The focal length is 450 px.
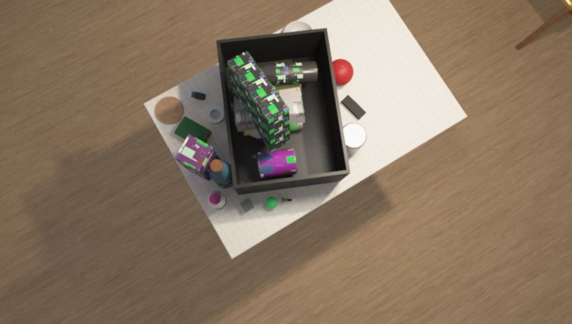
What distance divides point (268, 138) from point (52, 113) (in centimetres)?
163.7

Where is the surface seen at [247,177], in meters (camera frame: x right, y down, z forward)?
(-0.111, 0.046, 1.311)

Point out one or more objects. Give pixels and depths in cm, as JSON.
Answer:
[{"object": "box", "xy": [260, 100], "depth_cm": 104.1}, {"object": "can", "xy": [354, 137], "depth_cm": 123.3}, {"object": "block", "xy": [353, 106], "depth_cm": 134.6}, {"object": "ball", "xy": [271, 202], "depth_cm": 127.0}]

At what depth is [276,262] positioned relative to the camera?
2191 millimetres

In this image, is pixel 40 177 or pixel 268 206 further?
pixel 40 177

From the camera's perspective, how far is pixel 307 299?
2167mm

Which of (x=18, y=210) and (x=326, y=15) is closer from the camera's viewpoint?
(x=326, y=15)

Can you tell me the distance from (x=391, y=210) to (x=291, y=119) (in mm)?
1241

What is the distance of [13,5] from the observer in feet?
7.763

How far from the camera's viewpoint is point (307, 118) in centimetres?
134.8

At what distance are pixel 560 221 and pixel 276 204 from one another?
1740 millimetres

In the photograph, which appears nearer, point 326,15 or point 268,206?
point 268,206

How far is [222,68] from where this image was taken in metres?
1.190

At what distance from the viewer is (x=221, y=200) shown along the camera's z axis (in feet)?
3.994

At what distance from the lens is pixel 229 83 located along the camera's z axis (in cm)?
135.8

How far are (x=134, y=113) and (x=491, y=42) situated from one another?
192.0 centimetres

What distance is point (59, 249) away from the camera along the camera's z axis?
7.102 ft

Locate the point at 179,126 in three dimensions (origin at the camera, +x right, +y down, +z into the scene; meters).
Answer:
(-0.307, -0.102, 1.304)
